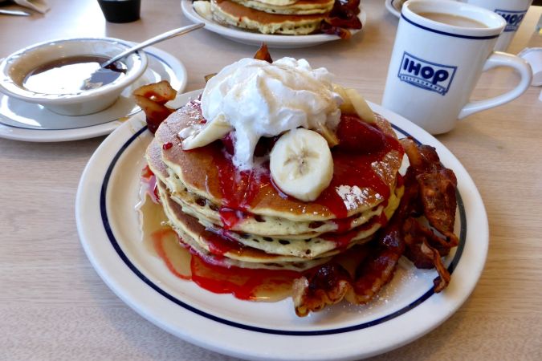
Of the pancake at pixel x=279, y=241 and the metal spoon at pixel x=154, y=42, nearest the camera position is the pancake.
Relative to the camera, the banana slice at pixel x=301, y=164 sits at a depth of 28.8 centimeters.
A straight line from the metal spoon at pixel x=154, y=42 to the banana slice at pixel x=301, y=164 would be 26.2 centimeters long.
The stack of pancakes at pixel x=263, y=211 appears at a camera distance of 28.8 centimeters.
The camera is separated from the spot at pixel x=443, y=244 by 29.8 centimeters.
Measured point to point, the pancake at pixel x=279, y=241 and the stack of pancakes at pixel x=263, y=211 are 2.9 centimeters apart.
